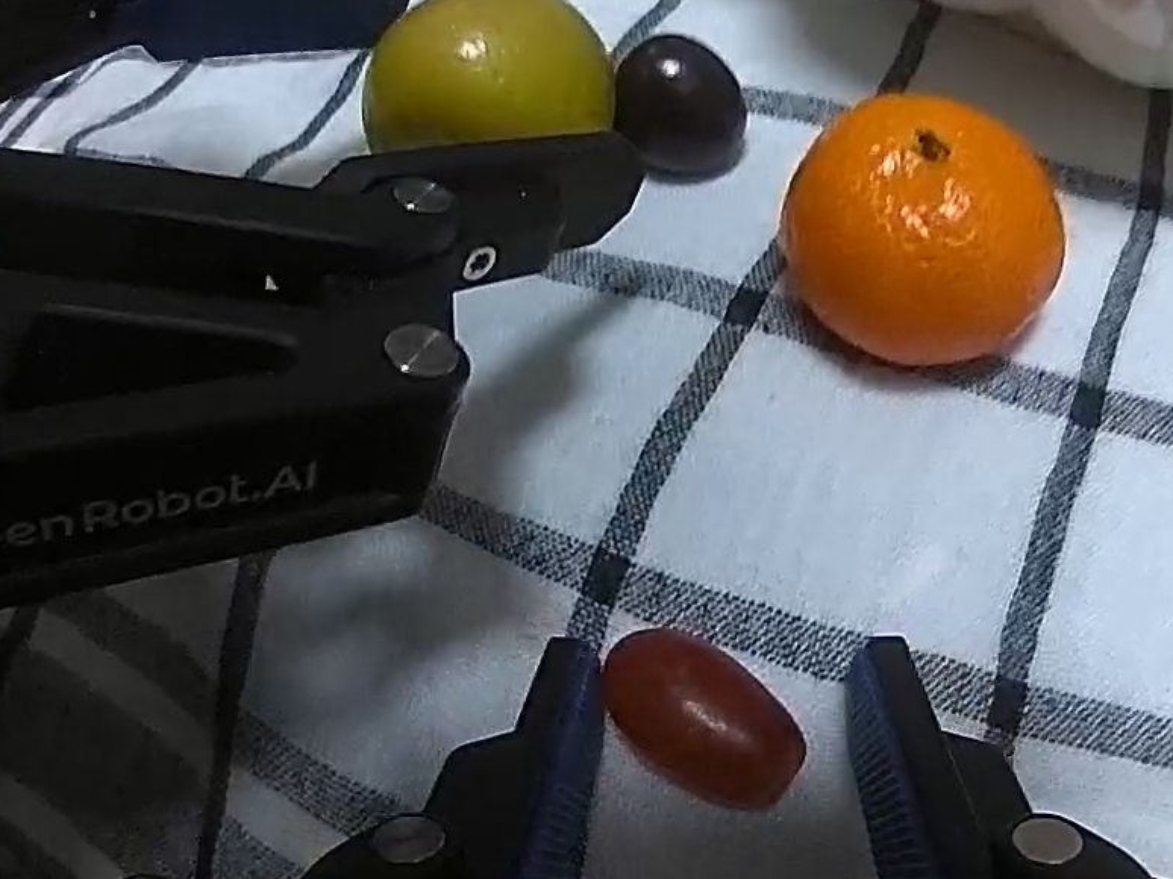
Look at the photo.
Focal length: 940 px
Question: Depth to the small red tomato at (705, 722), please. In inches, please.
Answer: In camera coordinates, the small red tomato at (705, 722) has a depth of 4.6 in.

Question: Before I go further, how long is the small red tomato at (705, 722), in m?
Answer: The real-world length of the small red tomato at (705, 722) comes to approximately 0.031 m.

